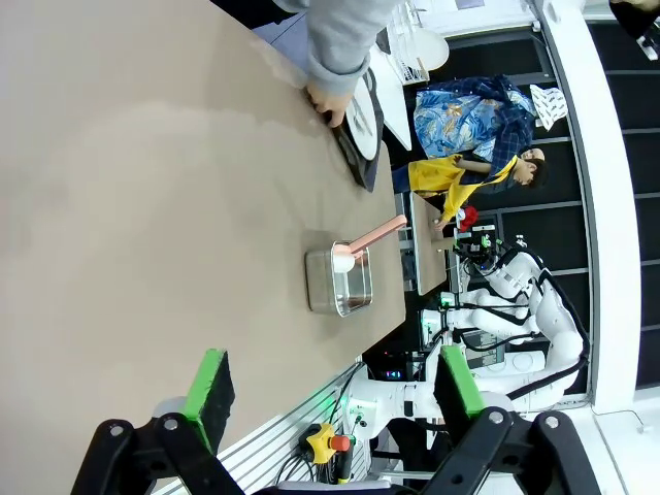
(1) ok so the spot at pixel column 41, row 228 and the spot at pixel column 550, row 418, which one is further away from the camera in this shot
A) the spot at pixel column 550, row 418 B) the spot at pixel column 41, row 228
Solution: B)
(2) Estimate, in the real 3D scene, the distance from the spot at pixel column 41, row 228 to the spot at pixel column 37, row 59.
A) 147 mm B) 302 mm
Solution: A)
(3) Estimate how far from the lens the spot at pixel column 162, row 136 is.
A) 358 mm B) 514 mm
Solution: A)
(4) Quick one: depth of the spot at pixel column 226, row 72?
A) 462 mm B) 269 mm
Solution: A)
